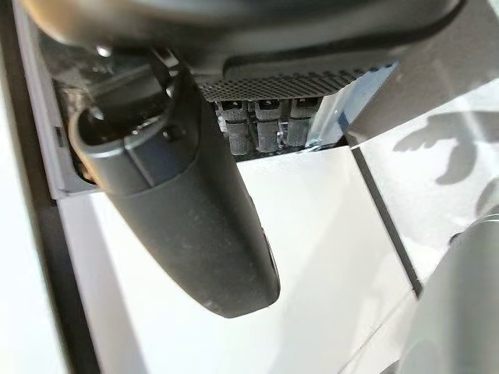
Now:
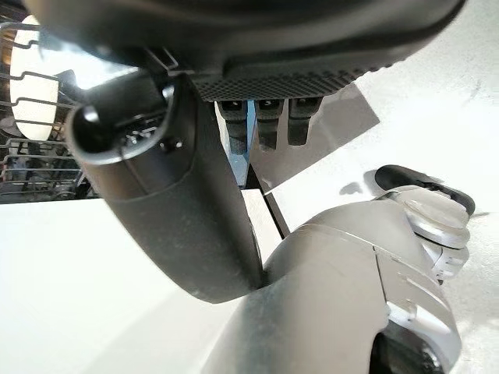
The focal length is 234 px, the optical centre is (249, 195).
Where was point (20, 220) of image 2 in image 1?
hidden
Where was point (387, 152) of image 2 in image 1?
out of view
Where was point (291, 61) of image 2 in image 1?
on the gripper
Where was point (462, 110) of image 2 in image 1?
out of view
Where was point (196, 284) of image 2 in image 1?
on the gripper
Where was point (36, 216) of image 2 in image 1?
hidden
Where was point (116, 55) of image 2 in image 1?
on the gripper
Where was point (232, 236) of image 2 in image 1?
on the gripper
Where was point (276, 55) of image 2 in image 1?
on the gripper
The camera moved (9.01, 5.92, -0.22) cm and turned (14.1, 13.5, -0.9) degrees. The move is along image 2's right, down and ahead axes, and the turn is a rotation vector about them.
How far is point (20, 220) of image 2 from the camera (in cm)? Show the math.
In image 1: hidden, so can't triangulate
Depth by eye ≈ 33.8 cm
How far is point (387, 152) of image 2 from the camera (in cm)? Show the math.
In image 1: out of view, so can't triangulate
Depth by eye ≈ 61.1 cm
